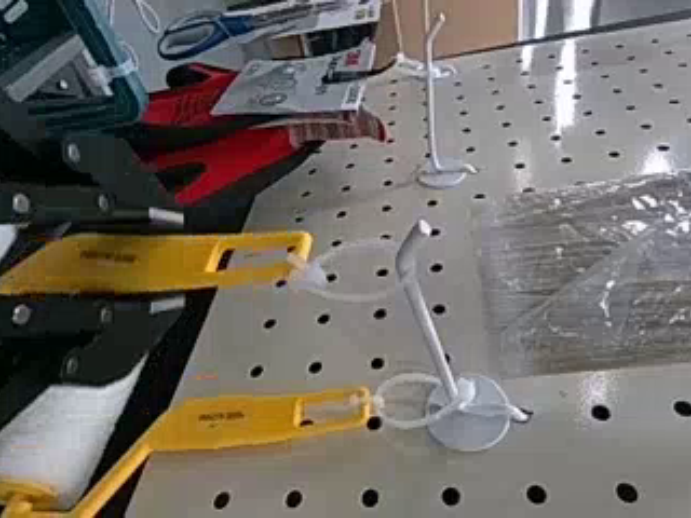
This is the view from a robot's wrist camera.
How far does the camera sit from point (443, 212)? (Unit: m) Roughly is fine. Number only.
0.28

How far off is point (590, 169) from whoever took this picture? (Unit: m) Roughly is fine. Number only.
0.28

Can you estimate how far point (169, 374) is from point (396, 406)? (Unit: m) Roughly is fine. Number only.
0.12

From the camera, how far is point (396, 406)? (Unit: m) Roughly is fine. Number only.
0.19

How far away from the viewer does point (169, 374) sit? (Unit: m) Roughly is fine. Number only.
0.25

